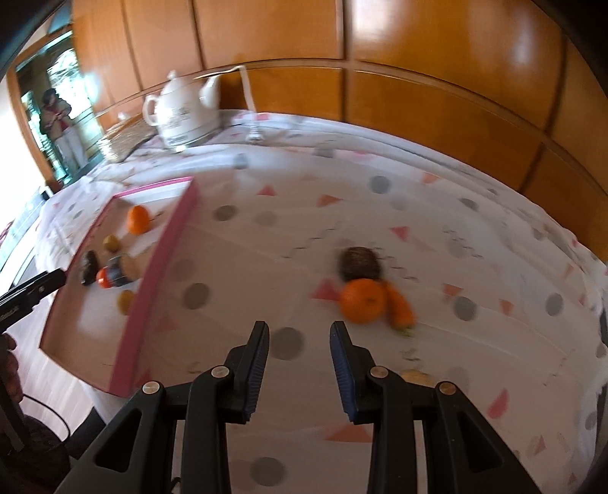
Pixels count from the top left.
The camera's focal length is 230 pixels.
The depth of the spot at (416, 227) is 10.5 in.
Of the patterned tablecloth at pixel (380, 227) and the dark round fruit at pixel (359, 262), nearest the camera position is the dark round fruit.
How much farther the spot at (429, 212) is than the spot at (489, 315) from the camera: 3.5 in.
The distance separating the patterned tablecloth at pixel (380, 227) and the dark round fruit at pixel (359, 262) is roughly 3.2 in.
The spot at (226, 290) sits 8.8 in from the camera.
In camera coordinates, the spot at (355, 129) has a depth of 14.8 in.
